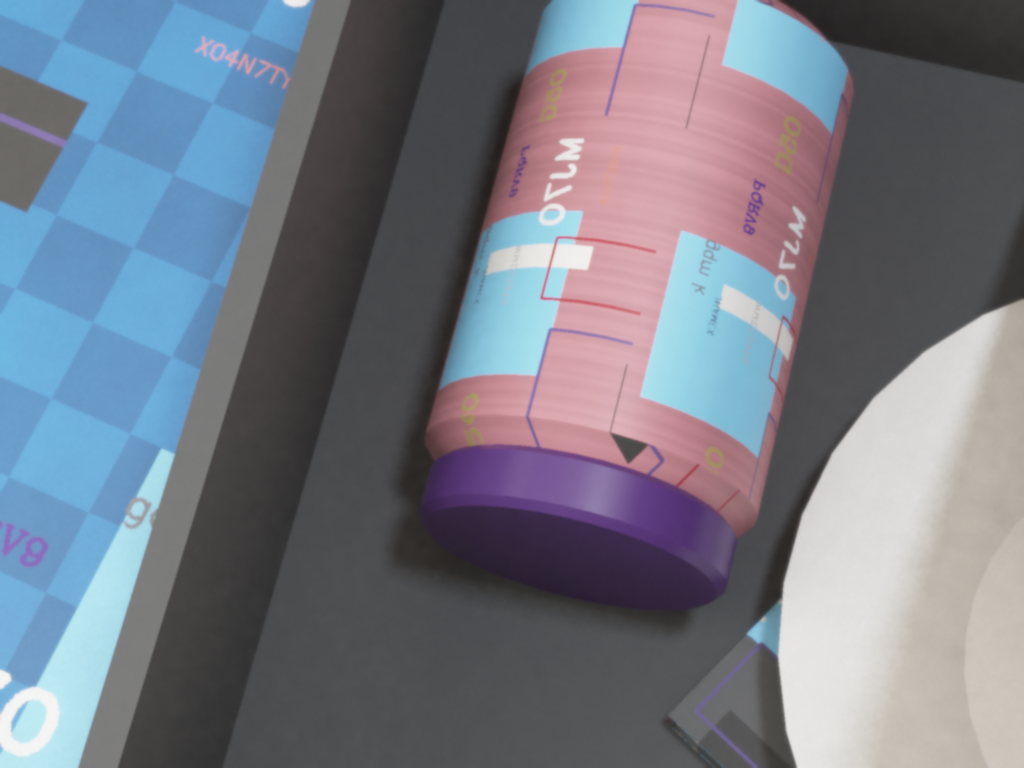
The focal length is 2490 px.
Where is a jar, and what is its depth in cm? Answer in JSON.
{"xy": [637, 298], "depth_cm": 56.2}
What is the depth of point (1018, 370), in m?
0.619
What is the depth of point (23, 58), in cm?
67.7
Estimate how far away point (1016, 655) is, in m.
0.596
